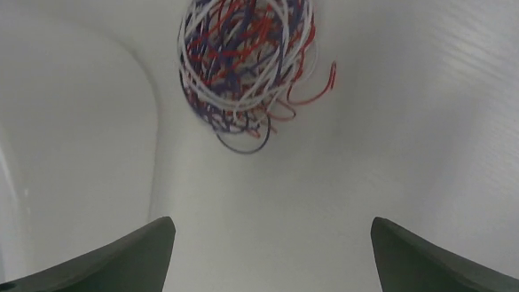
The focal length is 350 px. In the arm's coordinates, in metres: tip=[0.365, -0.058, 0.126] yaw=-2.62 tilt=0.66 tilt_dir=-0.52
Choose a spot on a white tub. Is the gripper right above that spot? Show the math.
White tub: pixel (74, 120)
Going straight down, the gripper lands at: (330, 164)
Gap right in the image ≈ -0.123 m
Gap up in the image ≈ 0.039 m
Image right, in the arm's axes = (cos(yaw), sin(yaw)) = (cos(-2.62), sin(-2.62)) = (-0.867, -0.498)
Image up, in the arm's axes = (-sin(yaw), cos(yaw)) = (0.498, -0.867)
Move = gap right * image right + gap up * image up = -0.123 * (-0.867, -0.498) + 0.039 * (0.498, -0.867) = (0.126, 0.027) m
Target = tip + move = (0.365, -0.058) + (0.126, 0.027) = (0.491, -0.031) m
Distance to move = sqrt(0.126^2 + 0.027^2) = 0.129 m
Lined up (within 0.02 m)? 0.129 >= 0.02, so no
